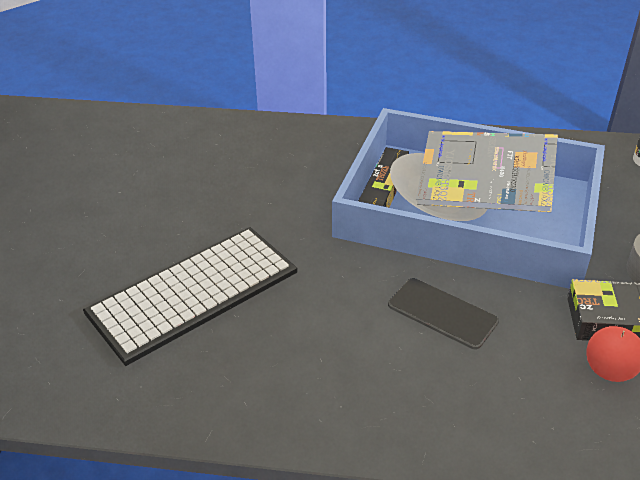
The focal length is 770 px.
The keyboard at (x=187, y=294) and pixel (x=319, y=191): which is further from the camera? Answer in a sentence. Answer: Pixel (x=319, y=191) is more distant.
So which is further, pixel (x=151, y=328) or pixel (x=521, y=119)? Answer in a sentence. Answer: That's pixel (x=521, y=119).
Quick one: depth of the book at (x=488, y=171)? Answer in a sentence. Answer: It's roughly 1.25 metres from the lens.
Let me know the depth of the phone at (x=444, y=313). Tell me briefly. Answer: 1.13 metres, roughly.
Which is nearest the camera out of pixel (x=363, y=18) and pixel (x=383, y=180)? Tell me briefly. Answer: Looks like pixel (x=383, y=180).
